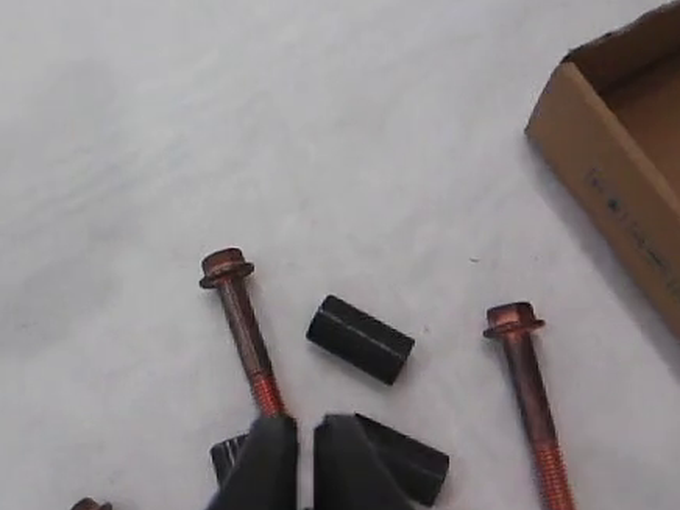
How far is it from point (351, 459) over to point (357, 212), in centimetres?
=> 19.5
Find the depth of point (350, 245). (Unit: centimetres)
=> 28.2
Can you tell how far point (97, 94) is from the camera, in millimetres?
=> 302
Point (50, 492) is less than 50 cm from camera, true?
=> yep
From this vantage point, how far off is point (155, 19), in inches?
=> 12.2
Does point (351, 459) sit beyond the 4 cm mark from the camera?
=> yep
